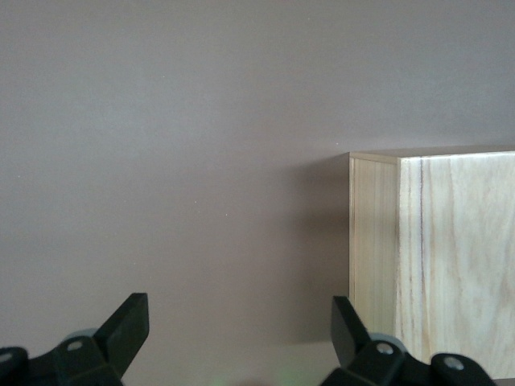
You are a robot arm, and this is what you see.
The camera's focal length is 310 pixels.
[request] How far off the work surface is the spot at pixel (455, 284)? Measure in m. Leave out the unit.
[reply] 0.211
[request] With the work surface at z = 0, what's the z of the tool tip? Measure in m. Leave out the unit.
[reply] 0.461
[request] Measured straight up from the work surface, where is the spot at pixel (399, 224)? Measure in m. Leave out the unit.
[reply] 0.212
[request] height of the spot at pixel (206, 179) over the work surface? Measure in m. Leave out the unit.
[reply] 0.000
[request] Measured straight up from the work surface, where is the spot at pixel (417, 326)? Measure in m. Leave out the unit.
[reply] 0.211
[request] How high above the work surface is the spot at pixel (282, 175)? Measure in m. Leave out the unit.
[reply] 0.000
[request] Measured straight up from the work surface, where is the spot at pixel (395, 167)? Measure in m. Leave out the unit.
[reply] 0.200
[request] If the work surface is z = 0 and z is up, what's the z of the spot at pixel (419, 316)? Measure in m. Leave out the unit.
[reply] 0.211
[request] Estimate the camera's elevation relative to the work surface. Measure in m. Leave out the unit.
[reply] 0.613
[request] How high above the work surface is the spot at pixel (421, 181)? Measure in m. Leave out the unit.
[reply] 0.212
